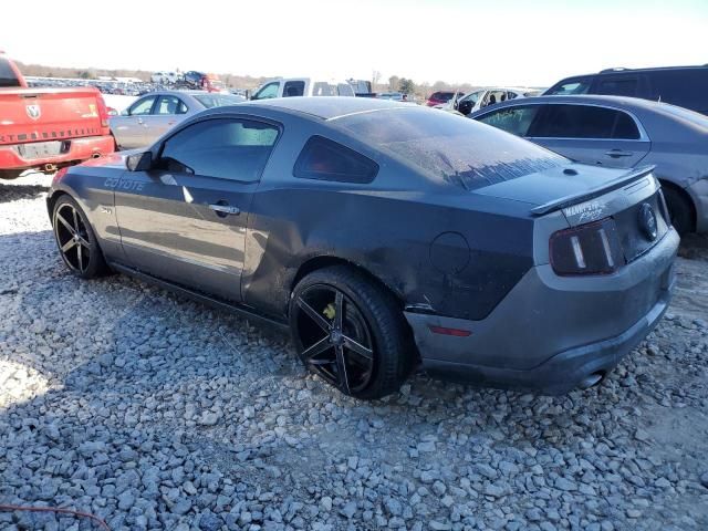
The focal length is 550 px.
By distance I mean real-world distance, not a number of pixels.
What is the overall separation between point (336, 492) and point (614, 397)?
62.1 inches

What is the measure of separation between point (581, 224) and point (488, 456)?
1.12 m

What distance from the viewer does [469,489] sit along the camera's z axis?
2330mm

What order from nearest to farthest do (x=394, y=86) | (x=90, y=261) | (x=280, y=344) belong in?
(x=280, y=344) < (x=90, y=261) < (x=394, y=86)

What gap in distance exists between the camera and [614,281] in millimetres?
2314

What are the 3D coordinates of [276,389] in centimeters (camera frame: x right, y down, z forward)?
(-43, 69, 305)

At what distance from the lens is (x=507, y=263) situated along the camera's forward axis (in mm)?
2254

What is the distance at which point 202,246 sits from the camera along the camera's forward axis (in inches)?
134

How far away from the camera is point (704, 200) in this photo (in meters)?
4.89

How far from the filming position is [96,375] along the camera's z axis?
320 centimetres

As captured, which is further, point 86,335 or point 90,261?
point 90,261

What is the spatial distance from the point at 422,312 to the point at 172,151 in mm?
2178

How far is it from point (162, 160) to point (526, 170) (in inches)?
93.2

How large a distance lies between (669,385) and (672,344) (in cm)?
51

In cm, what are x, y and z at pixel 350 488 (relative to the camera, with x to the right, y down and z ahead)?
(-2, 95, 235)

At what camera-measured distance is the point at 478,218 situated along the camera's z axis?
233cm

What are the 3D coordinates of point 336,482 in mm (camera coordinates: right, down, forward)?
(-74, 937, 2377)

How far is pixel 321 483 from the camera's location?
2371mm

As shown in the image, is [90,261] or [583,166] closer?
[583,166]

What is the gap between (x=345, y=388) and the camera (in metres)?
2.88

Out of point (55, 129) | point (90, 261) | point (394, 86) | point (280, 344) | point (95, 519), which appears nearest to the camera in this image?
point (95, 519)

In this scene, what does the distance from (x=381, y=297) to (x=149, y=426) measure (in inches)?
52.1

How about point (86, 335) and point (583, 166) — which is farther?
point (86, 335)
